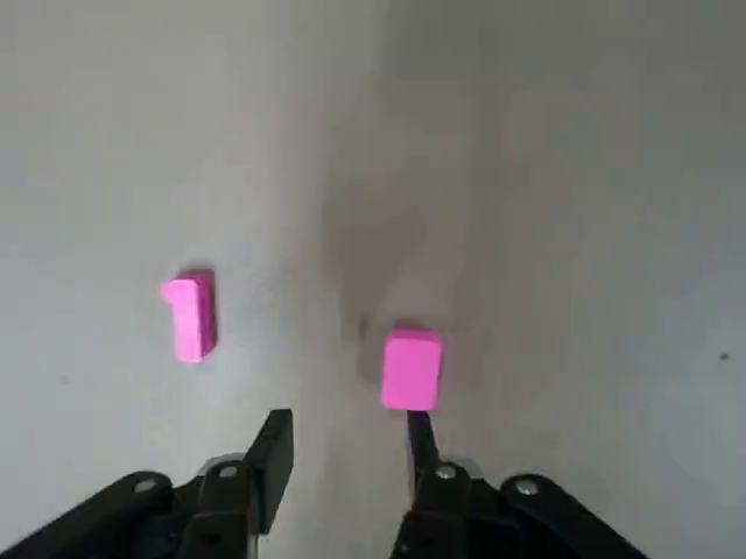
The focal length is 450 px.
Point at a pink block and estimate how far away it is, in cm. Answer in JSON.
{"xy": [413, 369], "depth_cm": 19.1}
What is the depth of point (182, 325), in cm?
19.3
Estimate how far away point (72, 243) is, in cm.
19.7
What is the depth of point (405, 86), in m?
0.174
